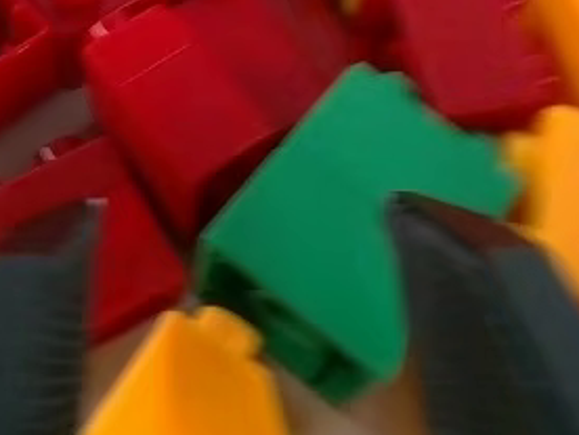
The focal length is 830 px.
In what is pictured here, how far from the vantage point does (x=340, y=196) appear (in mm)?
120

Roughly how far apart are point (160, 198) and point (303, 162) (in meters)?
0.03

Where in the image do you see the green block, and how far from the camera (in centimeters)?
(338, 219), 11.8 centimeters

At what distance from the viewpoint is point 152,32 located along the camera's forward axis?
0.13m

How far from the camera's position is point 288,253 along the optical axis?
0.375 feet

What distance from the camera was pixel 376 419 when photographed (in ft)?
0.44

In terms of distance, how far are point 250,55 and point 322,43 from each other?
0.046 feet

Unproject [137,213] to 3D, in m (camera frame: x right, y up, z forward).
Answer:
(-0.023, 0.001, 0.126)

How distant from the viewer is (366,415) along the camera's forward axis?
0.14m

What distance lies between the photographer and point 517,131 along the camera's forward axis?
0.14 m

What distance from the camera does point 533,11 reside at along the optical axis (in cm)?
14.9

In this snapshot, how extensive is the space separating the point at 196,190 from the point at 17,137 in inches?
1.63

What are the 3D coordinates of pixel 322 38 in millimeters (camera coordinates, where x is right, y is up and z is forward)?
(6, 31, 145)

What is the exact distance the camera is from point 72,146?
0.13 meters
